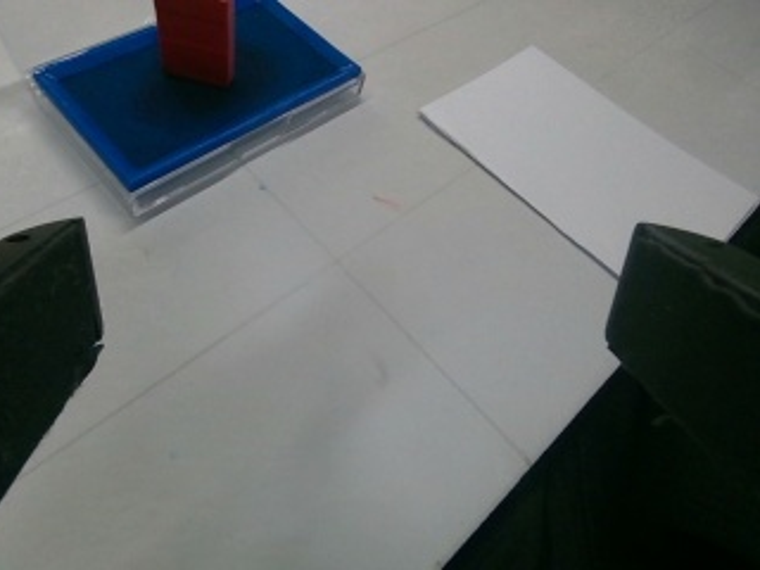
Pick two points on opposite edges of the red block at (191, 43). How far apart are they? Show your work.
True size ≈ 3.3 cm
Edge pixels: (160, 43), (233, 43)
Size in pixels = 233 - 160 = 73 px
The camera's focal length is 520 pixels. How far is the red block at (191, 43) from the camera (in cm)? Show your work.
Depth = focal length * true size / size in pixels = 520 * 3.3 / 73 = 23.5 cm
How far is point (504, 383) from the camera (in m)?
0.200
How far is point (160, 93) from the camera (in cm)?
23.6
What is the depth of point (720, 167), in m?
0.281
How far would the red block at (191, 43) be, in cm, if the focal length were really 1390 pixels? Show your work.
Depth = focal length * true size / size in pixels = 1390 * 3.3 / 73 = 62.8 cm
